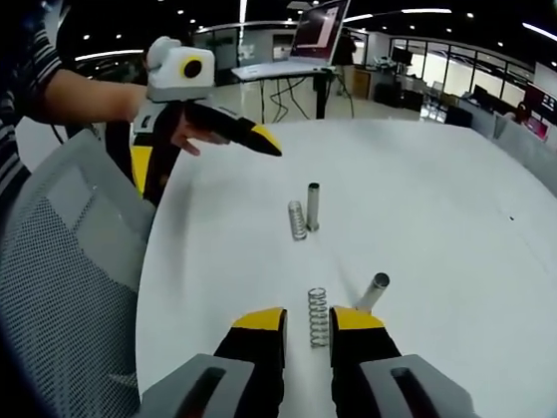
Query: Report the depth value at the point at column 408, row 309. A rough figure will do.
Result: 148 mm.
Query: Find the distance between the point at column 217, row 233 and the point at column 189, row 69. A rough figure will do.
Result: 191 mm.
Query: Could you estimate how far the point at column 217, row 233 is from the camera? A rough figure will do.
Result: 239 mm.
